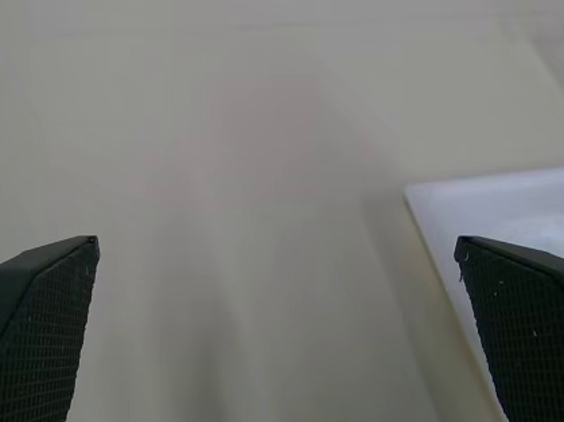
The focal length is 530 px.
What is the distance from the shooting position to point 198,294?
0.176 m

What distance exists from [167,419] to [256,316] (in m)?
0.042

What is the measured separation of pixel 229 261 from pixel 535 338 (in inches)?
4.64

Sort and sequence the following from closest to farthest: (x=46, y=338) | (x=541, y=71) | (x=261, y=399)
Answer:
1. (x=46, y=338)
2. (x=261, y=399)
3. (x=541, y=71)

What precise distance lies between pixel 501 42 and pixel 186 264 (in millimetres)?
194

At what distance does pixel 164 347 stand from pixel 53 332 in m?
0.091

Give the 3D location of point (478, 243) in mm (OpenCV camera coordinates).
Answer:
(35, 6, 100)

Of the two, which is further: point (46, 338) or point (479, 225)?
point (479, 225)

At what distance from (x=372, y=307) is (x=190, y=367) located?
0.061 meters

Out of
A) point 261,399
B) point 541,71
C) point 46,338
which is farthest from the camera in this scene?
point 541,71

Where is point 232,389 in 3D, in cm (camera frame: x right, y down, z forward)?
(-1.5, 5.3, 15.6)

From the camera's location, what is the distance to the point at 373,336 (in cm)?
16.8

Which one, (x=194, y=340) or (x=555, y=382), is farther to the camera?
(x=194, y=340)

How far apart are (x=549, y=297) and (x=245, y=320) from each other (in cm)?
10.8

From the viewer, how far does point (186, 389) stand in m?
0.155

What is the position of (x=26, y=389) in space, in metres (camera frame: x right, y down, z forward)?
(-0.033, 0.023, 0.065)

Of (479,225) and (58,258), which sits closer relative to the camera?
(58,258)

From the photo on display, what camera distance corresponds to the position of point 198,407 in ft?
0.499

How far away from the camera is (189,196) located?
0.202 meters

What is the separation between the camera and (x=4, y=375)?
0.196 ft

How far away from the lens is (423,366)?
0.162m

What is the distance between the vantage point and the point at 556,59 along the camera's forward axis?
0.261 meters

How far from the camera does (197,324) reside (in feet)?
0.554
